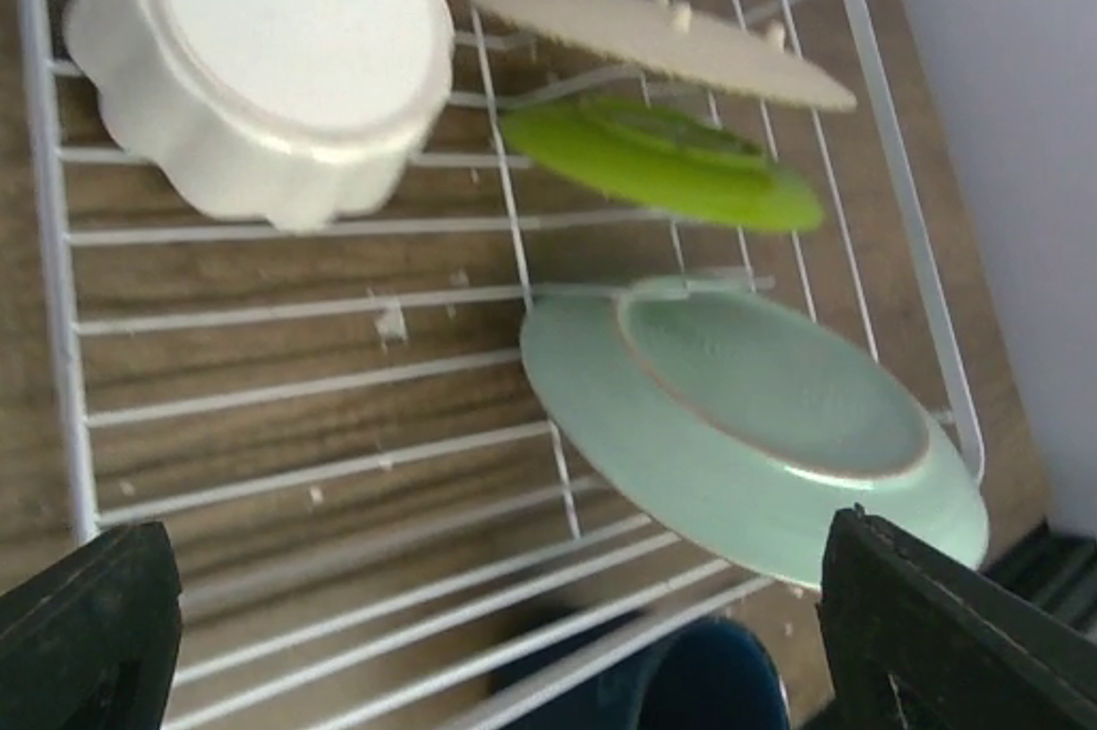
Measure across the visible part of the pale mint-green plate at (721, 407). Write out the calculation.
Real size ≈ 19.0 cm
Opposite edges: (532, 312), (982, 554)
Size in the image = √((982 − 532)² + (554 − 312)²) = 511 px
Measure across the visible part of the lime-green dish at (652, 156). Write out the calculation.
Real size ≈ 13.9 cm
Opposite edges: (508, 115), (816, 201)
Size in the image = √((816 − 508)² + (201 − 115)²) = 320 px
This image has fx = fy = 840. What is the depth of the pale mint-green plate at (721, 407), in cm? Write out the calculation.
Depth = focal length × real size / size in the image = 840 × 19.0 / 511 = 31.2 cm
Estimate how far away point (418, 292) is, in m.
0.366
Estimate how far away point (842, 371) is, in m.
0.357
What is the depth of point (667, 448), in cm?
28.2
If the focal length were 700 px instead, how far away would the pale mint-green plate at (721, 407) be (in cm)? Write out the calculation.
Depth = focal length × real size / size in the image = 700 × 19.0 / 511 = 26.0 cm
